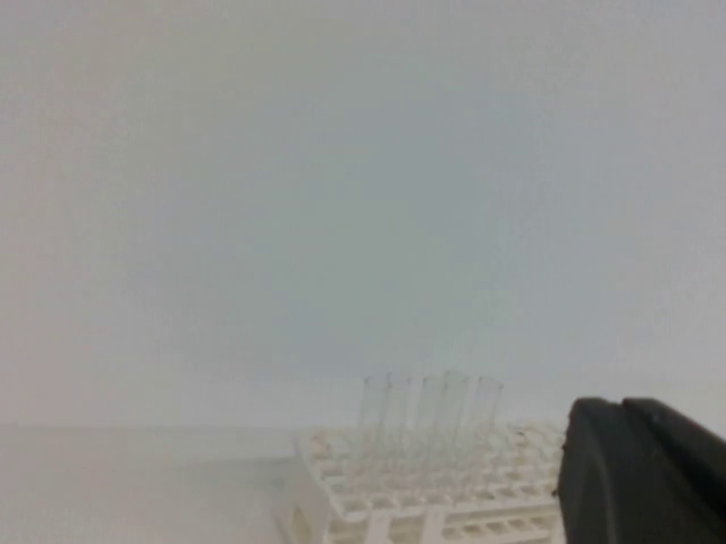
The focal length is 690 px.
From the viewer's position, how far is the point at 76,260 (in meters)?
0.570

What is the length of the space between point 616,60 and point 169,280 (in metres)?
0.461

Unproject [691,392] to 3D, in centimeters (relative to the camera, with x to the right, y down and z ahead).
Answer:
(38.5, 12.8, 79.6)

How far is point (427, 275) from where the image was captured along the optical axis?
661mm

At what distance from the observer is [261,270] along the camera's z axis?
0.614 metres

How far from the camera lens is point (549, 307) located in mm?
711

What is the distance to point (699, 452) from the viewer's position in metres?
0.093

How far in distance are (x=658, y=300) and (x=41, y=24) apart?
64.3cm

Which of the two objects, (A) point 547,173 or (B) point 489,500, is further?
(A) point 547,173

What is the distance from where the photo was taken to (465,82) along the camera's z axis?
619 millimetres

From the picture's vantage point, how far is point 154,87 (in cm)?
54.9

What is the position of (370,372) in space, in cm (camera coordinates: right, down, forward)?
(1.4, 9.0, 67.3)

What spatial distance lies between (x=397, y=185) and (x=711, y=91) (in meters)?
0.341

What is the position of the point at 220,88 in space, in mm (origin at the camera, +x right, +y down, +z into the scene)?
(-110, -157, 562)

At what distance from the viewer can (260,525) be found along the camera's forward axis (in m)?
0.522

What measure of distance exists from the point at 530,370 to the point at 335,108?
0.343m

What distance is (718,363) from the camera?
2.609 feet

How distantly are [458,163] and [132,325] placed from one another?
32.7 centimetres

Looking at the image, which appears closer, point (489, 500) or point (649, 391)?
point (489, 500)

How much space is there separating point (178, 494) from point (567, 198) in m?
0.450

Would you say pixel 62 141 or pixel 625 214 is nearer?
pixel 62 141
